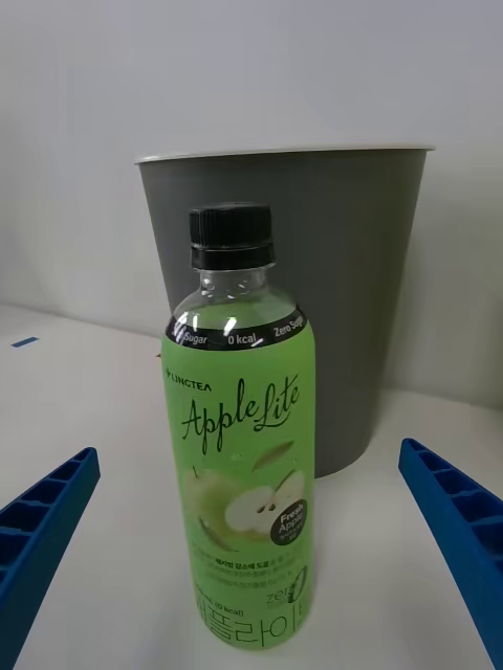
Please determine how far apart the spot at pixel (462, 24) and the spot at pixel (311, 630) are.
A. 0.402 m
B. 0.231 m
Answer:
A.
What's the distance to the spot at pixel (311, 630) from the camera position?
A. 0.206 m
B. 0.070 m
C. 0.120 m
Answer:
A.
How far off is the spot at pixel (405, 163) from whoever took this picture?
A. 0.227 m
B. 0.469 m
Answer:
A.
Depth estimate for the spot at pixel (19, 363), please.
A. 0.796 m
B. 0.533 m
Answer:
B.
What depth would a depth sensor at the camera report for the spot at pixel (433, 626)?
A. 0.052 m
B. 0.026 m
C. 0.103 m
D. 0.205 m
Answer:
D.
The spot at pixel (429, 359) farther than the spot at pixel (323, 179) by?
A. 0.112 m
B. 0.198 m
Answer:
B.
Is the spot at pixel (462, 24) nearer than 0.2 m to the camera or not?
A. Yes
B. No
Answer:
B.
